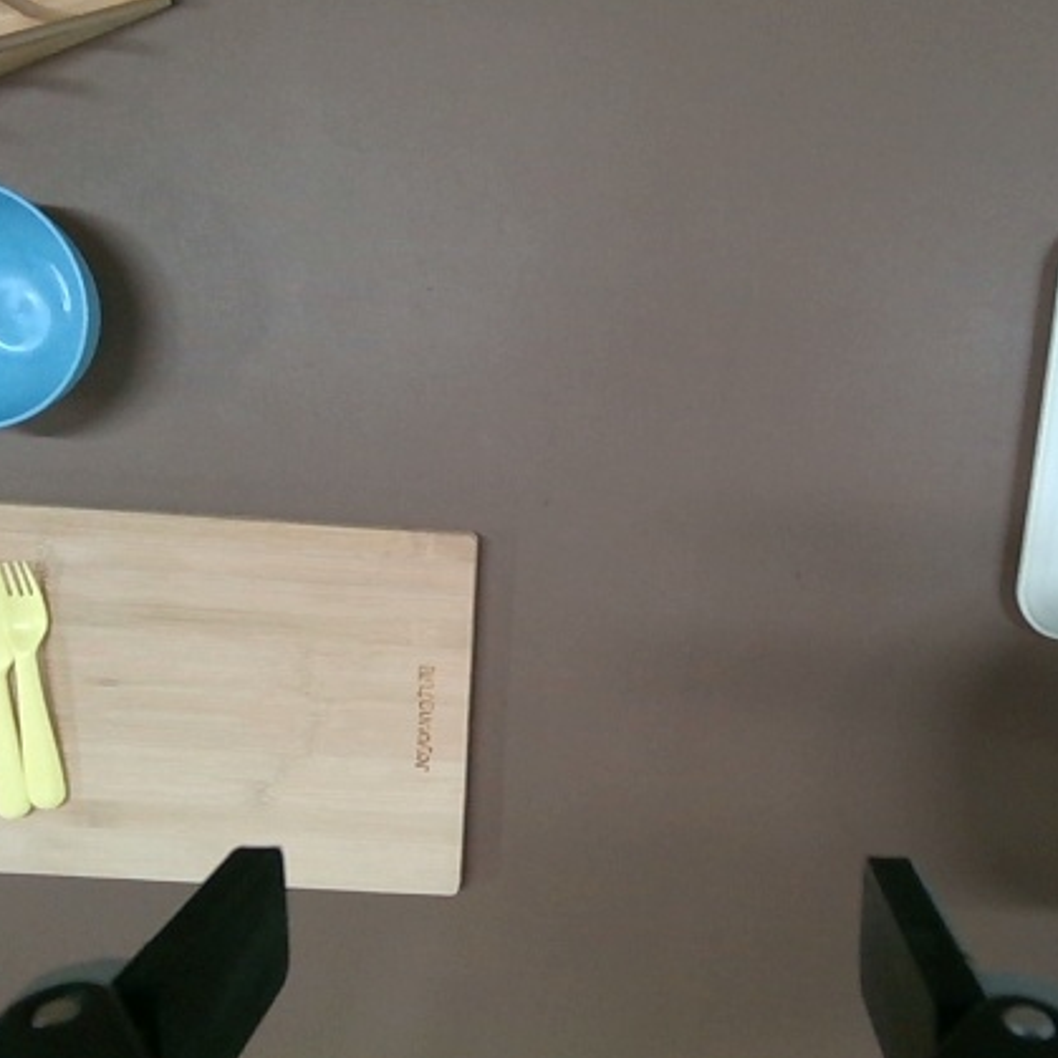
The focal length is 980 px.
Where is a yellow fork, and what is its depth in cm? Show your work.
Pixel: (26, 604)
Edges: (18, 562), (51, 807)
Size in pixels = √((51 − 18)² + (807 − 562)²) = 247 px
Real size ≈ 15.5 cm
Distance from the camera = focal length × real size / size in pixels = 980 × 15.5 / 247 = 61.5 cm
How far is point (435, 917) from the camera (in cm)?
64.9
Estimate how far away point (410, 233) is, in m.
0.583
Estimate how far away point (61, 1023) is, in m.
0.103
